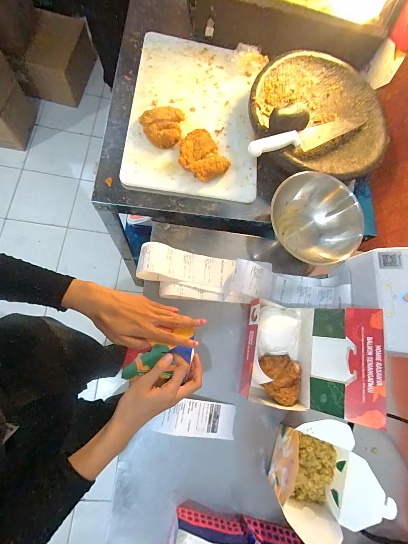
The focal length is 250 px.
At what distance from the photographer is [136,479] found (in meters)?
0.419

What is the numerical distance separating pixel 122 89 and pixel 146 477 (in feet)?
2.662

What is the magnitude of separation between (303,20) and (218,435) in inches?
38.99

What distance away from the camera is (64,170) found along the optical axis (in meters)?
1.423

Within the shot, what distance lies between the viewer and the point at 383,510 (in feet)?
1.175

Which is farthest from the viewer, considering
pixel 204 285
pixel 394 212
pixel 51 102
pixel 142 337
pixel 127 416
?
pixel 51 102

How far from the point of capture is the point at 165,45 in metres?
0.653

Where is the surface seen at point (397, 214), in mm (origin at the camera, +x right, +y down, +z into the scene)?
(599, -177, 788)

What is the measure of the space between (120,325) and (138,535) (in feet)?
1.109

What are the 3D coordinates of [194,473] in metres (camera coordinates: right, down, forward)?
(-0.016, 0.343, 0.433)

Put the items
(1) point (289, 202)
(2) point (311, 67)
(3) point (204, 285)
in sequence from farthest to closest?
1. (2) point (311, 67)
2. (1) point (289, 202)
3. (3) point (204, 285)

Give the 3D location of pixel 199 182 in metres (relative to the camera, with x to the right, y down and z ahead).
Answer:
(-0.009, -0.196, 0.557)

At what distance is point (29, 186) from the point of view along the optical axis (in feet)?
4.559

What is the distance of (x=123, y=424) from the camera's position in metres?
0.338

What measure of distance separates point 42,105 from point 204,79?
131.0 cm

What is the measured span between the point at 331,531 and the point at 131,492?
0.305 meters

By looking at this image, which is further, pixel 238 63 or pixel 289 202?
pixel 238 63

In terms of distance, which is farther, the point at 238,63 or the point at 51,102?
the point at 51,102

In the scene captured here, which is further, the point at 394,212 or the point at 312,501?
the point at 394,212

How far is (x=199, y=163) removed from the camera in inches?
21.58

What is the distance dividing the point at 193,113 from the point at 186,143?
115mm

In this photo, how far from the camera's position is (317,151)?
1.937 feet

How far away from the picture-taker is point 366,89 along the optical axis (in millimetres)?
646
